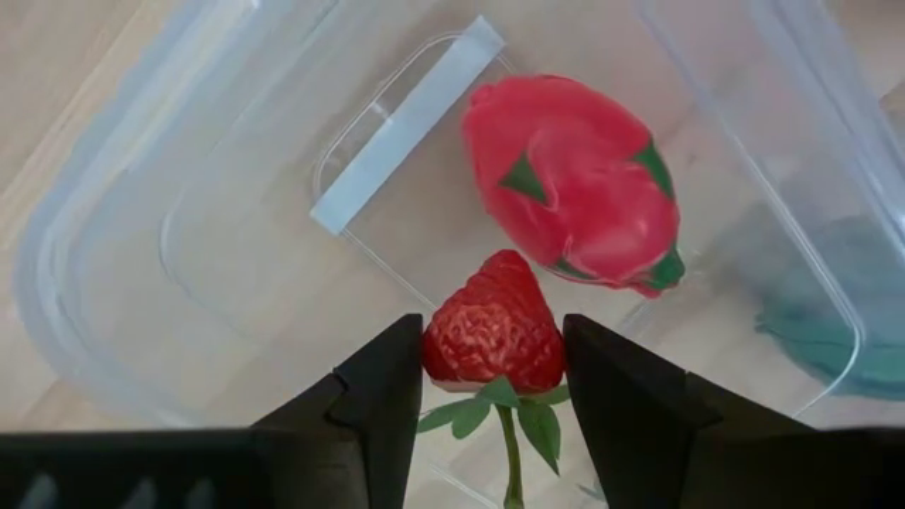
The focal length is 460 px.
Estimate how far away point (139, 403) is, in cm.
17.4
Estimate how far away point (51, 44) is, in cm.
12.8
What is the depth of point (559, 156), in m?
0.105
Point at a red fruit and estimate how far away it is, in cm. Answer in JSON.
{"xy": [491, 334], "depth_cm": 9.4}
